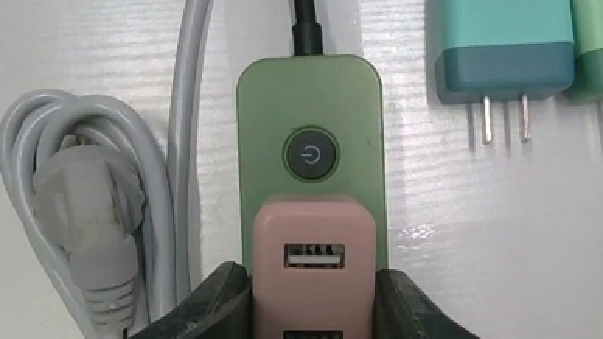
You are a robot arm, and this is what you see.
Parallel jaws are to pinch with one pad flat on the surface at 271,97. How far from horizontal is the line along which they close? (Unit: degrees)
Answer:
89
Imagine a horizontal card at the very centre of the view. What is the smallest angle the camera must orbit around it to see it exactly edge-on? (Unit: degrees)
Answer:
86
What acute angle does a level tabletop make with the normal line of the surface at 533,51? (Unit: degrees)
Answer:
89
